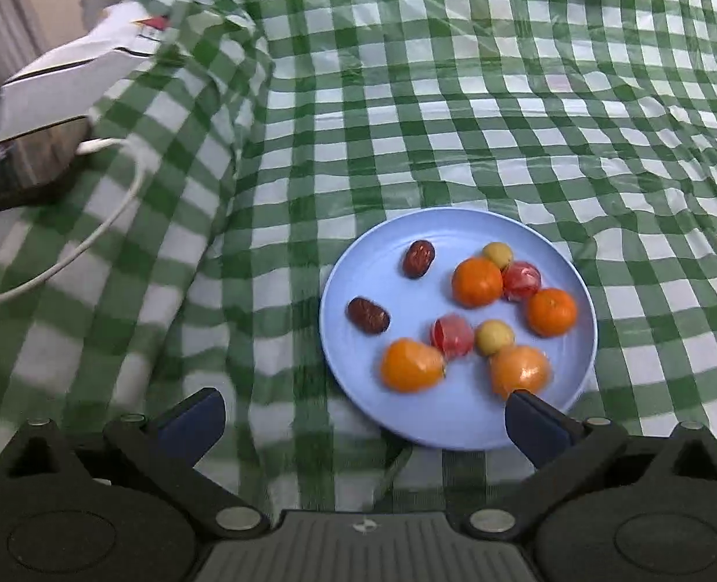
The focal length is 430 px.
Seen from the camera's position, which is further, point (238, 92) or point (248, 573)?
point (238, 92)

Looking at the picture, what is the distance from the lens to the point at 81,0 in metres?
0.476

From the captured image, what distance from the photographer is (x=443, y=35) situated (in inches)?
18.75

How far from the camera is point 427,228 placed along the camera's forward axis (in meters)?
0.349

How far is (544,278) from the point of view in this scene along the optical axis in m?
0.312

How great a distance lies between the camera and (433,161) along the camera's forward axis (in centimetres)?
41.3

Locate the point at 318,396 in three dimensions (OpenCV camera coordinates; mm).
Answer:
(-26, 69, 277)

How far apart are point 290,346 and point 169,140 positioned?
19.0 centimetres

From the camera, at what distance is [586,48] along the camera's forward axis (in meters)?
0.474

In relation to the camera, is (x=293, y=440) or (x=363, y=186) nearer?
(x=293, y=440)

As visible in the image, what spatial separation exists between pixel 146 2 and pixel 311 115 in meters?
0.251

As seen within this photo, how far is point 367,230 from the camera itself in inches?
14.31

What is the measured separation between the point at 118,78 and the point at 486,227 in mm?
343

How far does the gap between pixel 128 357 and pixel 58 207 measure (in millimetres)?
107

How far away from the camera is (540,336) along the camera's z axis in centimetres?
29.1

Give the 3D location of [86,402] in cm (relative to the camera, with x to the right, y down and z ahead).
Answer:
(-13.5, 5.6, 17.9)

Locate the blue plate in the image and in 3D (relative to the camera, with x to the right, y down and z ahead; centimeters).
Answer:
(358,273), at (0.0, -1.4, 32.9)

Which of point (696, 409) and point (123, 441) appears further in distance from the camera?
point (696, 409)
